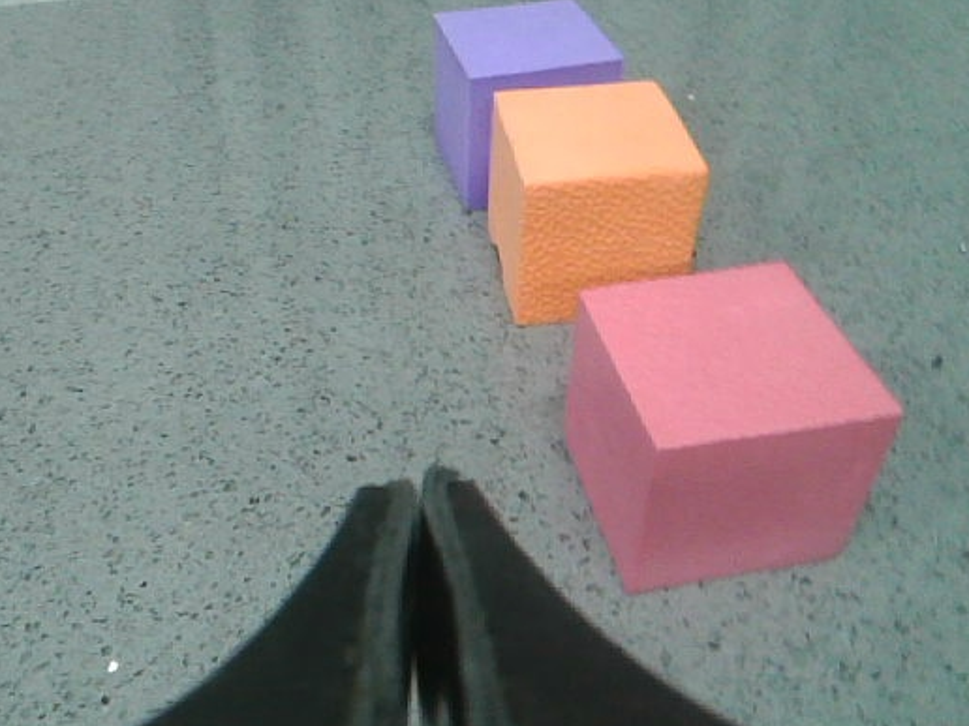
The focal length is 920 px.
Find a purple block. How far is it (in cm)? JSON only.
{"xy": [528, 44], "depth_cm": 36.2}
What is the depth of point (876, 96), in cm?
44.0
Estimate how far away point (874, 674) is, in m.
0.23
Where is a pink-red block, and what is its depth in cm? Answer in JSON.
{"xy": [733, 428], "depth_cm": 21.0}
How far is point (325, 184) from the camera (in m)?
0.40
